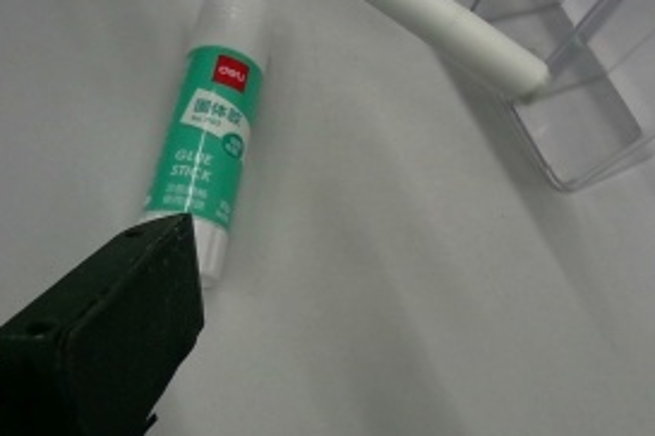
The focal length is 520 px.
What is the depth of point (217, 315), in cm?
15.7
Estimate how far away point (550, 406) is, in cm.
17.3
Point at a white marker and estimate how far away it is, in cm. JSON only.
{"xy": [452, 39], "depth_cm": 12.7}
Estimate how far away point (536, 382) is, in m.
0.175
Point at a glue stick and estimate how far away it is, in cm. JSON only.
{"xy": [200, 164], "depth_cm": 14.7}
